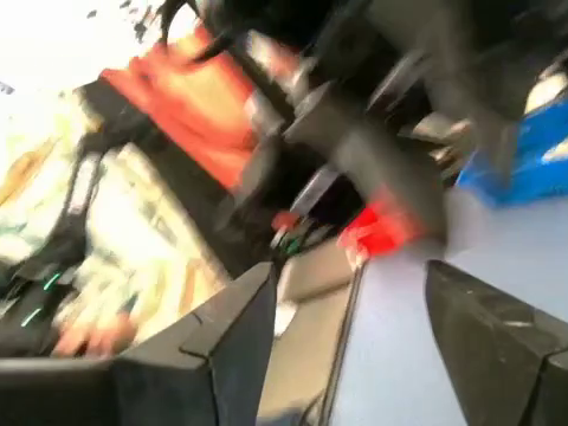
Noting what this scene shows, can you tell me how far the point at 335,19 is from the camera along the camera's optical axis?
0.151 metres

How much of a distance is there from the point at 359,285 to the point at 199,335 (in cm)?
53.2

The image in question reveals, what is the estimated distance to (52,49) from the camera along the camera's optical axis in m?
1.941

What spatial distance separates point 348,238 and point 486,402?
20.53 inches

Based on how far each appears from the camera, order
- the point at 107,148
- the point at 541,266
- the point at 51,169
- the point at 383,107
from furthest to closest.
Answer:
the point at 51,169 > the point at 107,148 > the point at 541,266 > the point at 383,107

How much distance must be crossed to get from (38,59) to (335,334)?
2031mm

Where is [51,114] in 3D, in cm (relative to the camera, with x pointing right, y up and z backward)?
(-104.9, 44.9, -182.8)

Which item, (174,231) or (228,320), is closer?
(228,320)

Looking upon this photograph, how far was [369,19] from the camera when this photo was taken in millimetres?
148

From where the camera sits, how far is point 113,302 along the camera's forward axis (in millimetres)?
1746

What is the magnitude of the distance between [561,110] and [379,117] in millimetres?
424

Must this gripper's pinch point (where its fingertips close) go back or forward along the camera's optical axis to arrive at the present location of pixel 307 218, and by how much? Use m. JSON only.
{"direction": "forward", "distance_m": 0.090}

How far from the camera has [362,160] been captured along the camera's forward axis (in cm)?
14.8

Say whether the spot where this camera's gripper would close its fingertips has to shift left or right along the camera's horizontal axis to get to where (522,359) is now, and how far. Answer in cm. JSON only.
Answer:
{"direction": "right", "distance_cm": 1.8}

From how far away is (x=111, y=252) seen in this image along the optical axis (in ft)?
5.878

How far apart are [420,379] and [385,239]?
224 millimetres

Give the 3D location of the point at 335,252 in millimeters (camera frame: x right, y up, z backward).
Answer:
(95, -72, -700)

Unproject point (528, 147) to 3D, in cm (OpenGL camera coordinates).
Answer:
(32.4, 8.7, -48.3)

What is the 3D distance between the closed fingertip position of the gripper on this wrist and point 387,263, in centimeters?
47.7

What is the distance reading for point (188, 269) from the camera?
1944 mm

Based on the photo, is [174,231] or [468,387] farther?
[174,231]

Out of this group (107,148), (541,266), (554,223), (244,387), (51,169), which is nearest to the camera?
(244,387)

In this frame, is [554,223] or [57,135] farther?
[57,135]

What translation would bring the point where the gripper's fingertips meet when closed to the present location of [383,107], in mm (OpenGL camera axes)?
(22, 62, -49)

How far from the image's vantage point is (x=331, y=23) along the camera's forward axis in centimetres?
15.2

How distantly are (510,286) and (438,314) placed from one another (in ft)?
1.121

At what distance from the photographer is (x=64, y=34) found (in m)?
1.994
